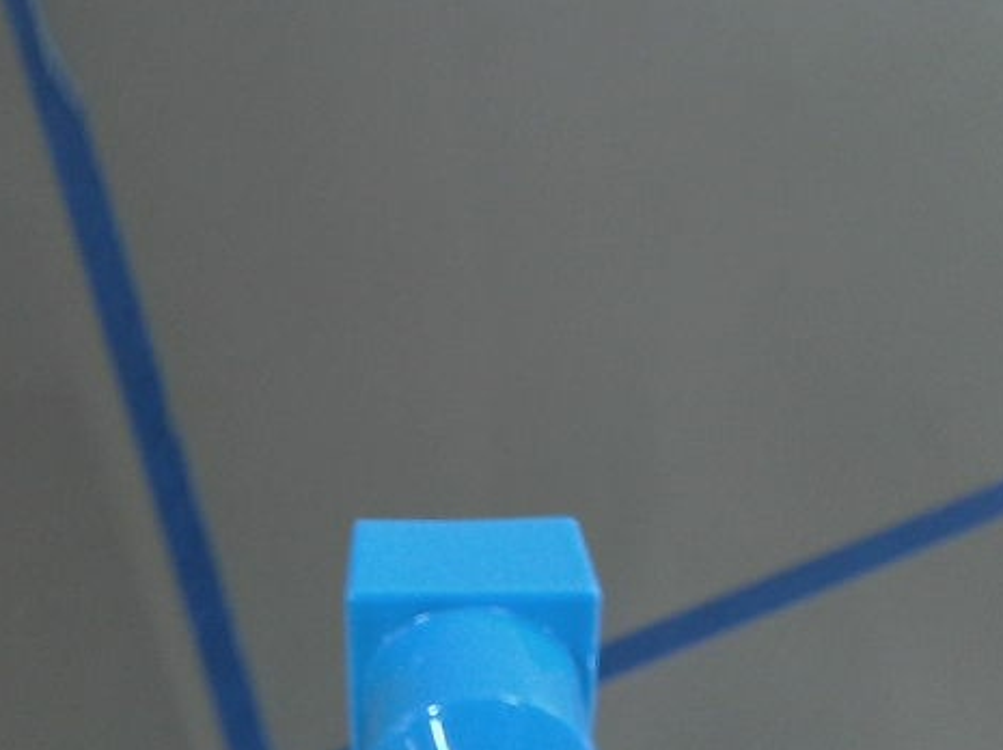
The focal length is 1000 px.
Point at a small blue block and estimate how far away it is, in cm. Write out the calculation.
Location: (473, 615)
Edges: (351, 697), (594, 694)
Size in the image = sqrt((594 - 351)**2 + (697 - 694)**2) = 243 px
Actual size ~ 3.4 cm
Depth = focal length * actual size / size in the image = 1000 * 3.4 / 243 = 14.0 cm
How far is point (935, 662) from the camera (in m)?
0.291
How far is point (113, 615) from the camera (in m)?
0.238
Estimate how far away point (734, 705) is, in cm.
27.7
